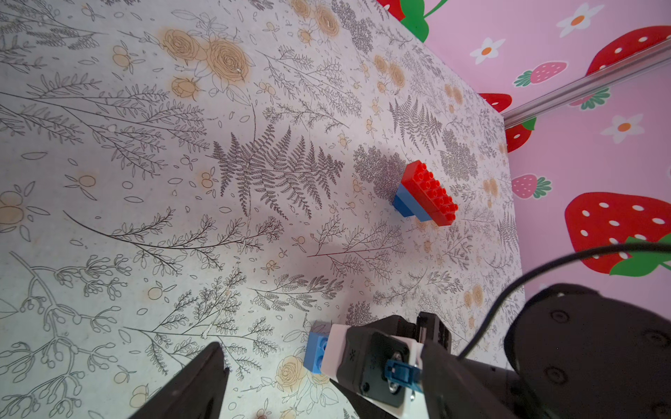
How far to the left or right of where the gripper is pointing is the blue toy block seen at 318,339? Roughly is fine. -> left by 8 millimeters
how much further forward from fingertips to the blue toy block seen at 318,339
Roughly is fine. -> 95 millimeters
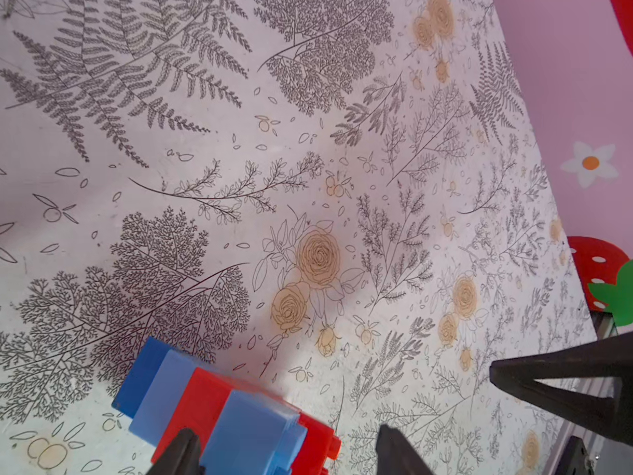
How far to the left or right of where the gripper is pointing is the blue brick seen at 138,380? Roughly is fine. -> left by 73 millimeters
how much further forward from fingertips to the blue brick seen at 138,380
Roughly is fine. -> 57 millimeters
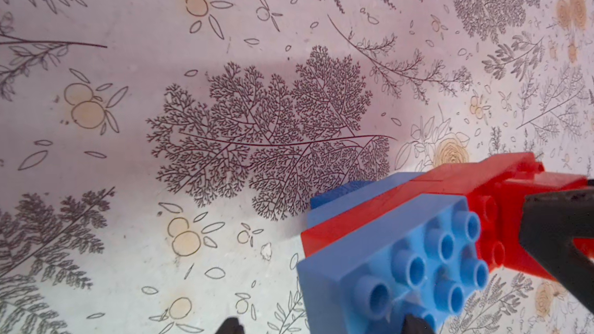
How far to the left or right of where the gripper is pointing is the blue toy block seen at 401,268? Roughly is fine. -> right by 18 millimeters
